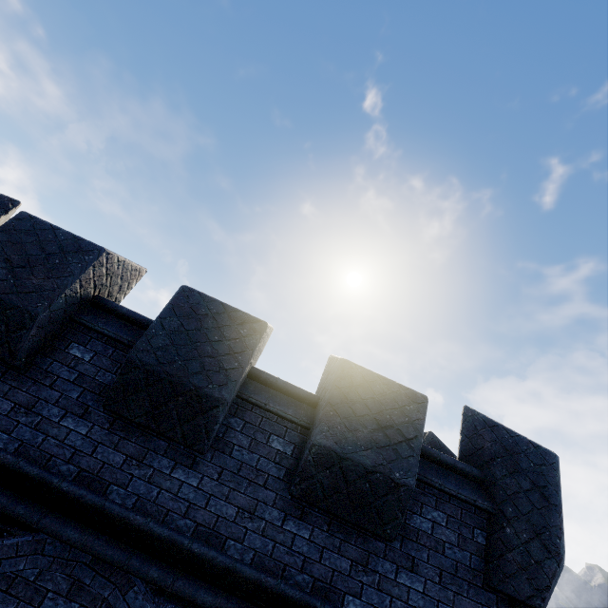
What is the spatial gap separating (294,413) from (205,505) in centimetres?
149

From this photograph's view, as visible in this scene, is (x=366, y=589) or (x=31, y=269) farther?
(x=31, y=269)

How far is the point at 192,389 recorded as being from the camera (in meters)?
3.70

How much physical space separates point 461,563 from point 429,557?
427mm

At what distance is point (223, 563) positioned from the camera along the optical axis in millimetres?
3336

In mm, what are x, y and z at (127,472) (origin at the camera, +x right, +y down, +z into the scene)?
(-2083, 1993, 3594)

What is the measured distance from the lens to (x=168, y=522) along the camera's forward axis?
11.3ft

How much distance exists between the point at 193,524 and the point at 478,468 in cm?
402

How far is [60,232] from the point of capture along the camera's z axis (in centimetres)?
430

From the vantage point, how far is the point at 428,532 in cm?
393

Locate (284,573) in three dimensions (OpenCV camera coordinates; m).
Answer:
(-0.22, 3.06, 3.45)

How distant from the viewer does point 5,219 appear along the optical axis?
18.6 feet

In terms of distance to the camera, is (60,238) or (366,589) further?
(60,238)

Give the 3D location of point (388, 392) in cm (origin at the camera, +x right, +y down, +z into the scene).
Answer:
(116, 122, 419)

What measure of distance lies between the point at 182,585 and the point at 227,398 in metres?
1.97

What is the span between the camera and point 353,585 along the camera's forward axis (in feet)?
11.6

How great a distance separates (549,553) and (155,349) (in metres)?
5.41

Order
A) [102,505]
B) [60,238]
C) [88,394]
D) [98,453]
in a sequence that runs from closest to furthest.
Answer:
1. [102,505]
2. [98,453]
3. [88,394]
4. [60,238]

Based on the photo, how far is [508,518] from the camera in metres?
4.04

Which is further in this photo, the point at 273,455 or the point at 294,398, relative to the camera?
the point at 294,398

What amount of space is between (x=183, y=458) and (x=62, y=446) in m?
1.39

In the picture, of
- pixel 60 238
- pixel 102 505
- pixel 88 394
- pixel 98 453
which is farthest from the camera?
pixel 60 238

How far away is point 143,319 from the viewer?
4.50 meters
